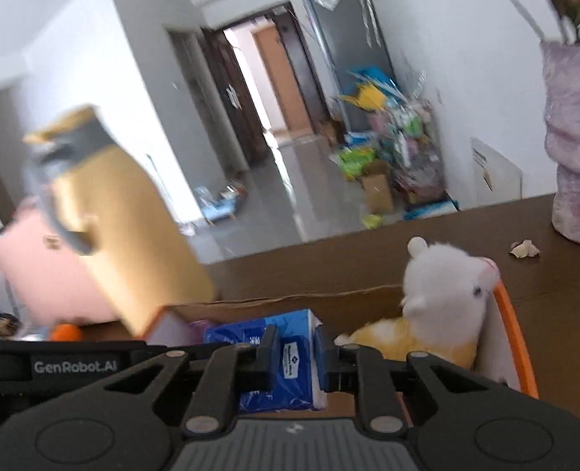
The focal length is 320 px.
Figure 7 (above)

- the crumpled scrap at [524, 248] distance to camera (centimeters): 29.2
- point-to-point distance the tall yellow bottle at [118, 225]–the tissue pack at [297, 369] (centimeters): 27.3
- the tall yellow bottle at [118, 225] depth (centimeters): 30.8
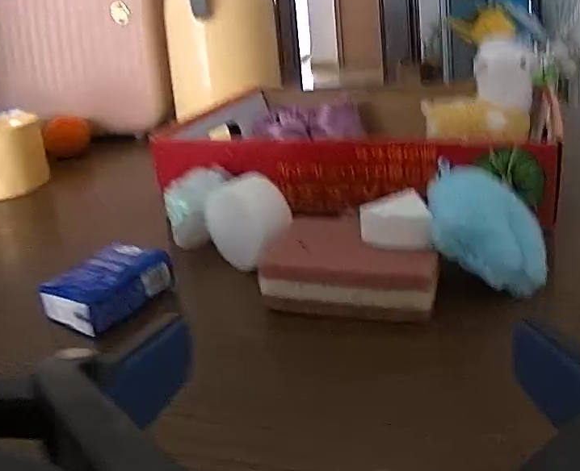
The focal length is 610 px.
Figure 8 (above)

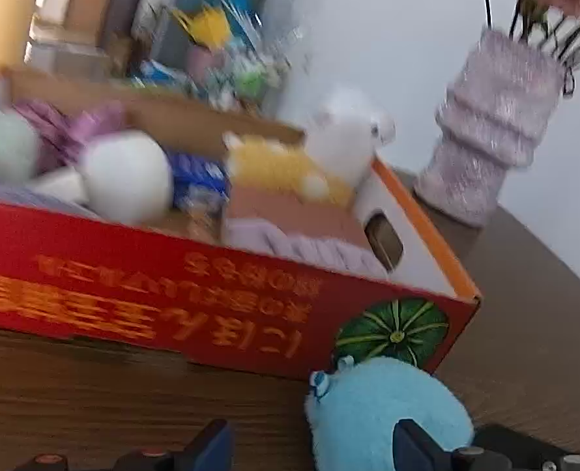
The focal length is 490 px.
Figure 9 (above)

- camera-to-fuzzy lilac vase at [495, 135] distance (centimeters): 53.3
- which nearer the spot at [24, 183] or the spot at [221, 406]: spot at [221, 406]
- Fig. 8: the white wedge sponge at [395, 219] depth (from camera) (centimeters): 34.1
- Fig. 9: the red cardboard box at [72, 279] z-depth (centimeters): 19.2
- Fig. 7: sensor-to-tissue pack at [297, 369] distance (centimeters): 12.6
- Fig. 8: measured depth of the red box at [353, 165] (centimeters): 43.8
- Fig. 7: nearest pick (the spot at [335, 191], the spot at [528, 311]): spot at [528, 311]
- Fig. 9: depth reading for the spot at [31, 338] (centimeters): 20.4
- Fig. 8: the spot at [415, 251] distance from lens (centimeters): 33.9
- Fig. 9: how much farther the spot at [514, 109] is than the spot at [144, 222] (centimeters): 21.6
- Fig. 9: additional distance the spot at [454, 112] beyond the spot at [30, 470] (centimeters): 48.2
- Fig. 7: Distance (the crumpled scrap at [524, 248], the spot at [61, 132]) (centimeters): 54.4
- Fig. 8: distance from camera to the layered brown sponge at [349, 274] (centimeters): 32.9
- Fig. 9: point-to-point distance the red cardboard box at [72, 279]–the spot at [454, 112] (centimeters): 50.0
